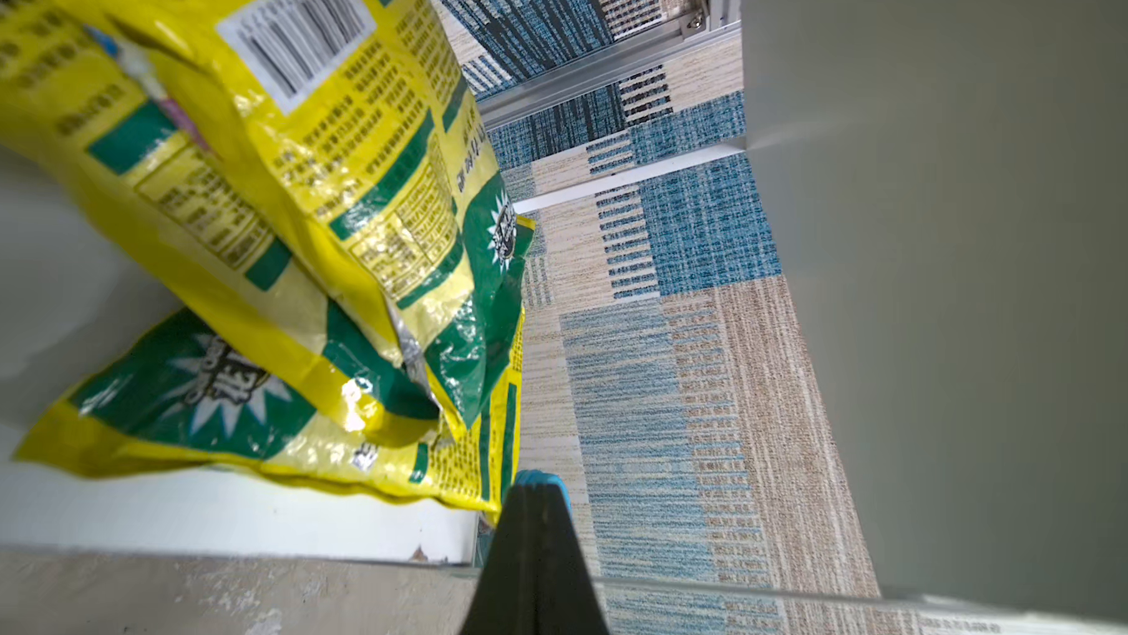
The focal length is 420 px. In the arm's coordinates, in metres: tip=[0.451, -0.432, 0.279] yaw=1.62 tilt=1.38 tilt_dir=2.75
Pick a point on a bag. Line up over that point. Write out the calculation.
Bag: at (272, 0)
Spot straight below the gripper: (290, 523)
Gap right in the image ~ -0.083 m
Gap up in the image ~ 0.077 m
Image right, in the arm's axes = (cos(yaw), sin(yaw)) = (cos(1.62), sin(1.62)) = (-0.049, 0.999)
Image up, in the arm's axes = (-sin(yaw), cos(yaw)) = (-0.999, -0.049)
Move = gap right * image right + gap up * image up = -0.083 * (-0.049, 0.999) + 0.077 * (-0.999, -0.049) = (-0.073, -0.087) m
Goal = tip + move = (0.451, -0.432) + (-0.073, -0.087) = (0.378, -0.519) m
Distance to move = sqrt((-0.073)**2 + (-0.087)**2) = 0.114 m
Lined up already (within 0.02 m)? 0.114 >= 0.02, so no
